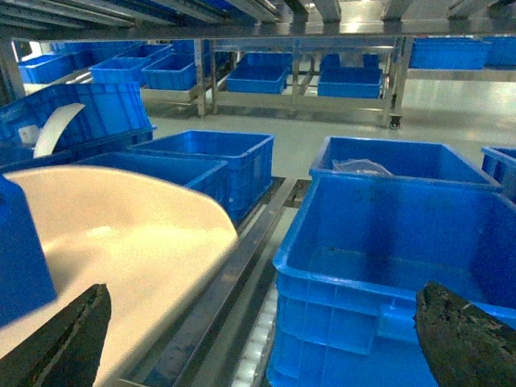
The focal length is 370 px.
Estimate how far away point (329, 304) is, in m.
0.374
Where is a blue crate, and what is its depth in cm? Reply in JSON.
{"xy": [426, 162], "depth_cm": 111.0}
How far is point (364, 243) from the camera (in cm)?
79.2
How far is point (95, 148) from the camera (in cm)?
102.2
